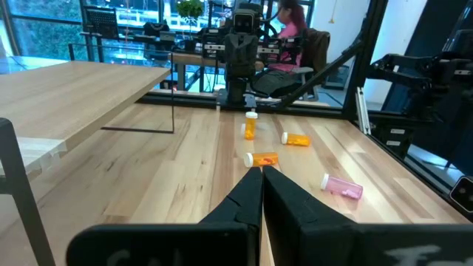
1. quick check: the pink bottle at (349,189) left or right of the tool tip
Right for the pink bottle at (349,189).
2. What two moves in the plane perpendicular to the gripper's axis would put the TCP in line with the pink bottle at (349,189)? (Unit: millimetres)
Move the gripper 173 millimetres right and 165 millimetres down.
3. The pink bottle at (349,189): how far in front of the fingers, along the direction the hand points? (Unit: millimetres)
247 millimetres.
